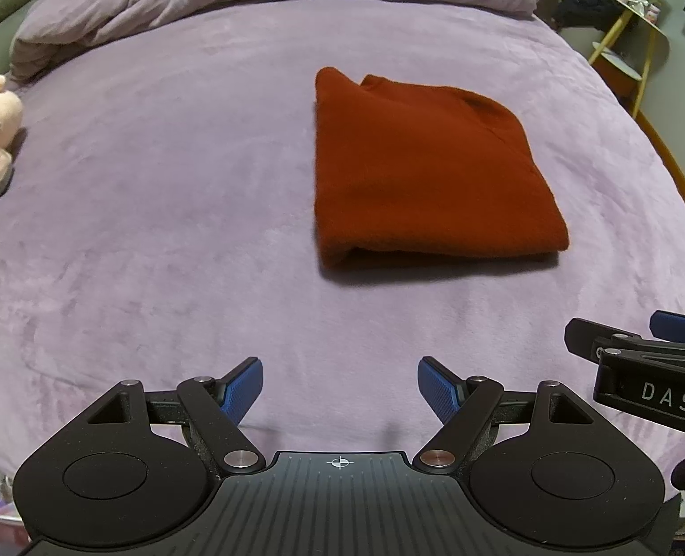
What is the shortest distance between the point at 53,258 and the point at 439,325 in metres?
0.416

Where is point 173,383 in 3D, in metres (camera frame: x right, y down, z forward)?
(-0.132, 0.083, 0.227)

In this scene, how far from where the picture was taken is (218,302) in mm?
258

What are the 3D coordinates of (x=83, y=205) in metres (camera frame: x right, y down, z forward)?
(-0.321, -0.092, 0.313)

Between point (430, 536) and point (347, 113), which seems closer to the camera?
point (430, 536)

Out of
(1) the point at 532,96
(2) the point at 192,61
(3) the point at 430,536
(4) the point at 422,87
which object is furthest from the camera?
(2) the point at 192,61

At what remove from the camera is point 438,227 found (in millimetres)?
243

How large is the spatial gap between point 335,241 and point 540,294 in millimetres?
185

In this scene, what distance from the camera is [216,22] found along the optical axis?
55.0cm

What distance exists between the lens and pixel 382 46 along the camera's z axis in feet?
1.506

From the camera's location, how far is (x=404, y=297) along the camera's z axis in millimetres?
257

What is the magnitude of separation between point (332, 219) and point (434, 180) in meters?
0.090

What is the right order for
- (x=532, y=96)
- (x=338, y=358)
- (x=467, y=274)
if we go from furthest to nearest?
(x=532, y=96), (x=467, y=274), (x=338, y=358)

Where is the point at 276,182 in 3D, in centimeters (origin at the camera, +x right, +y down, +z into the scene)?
(-6.5, -9.6, 31.7)

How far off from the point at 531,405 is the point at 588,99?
25.73 inches

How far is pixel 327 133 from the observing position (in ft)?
0.952

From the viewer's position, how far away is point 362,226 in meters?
0.241

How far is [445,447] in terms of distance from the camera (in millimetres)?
65

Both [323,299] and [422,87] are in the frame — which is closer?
[323,299]

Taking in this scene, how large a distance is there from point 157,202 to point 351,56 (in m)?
0.365

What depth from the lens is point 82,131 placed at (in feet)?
1.265

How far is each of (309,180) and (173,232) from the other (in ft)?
0.470

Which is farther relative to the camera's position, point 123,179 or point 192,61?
point 192,61
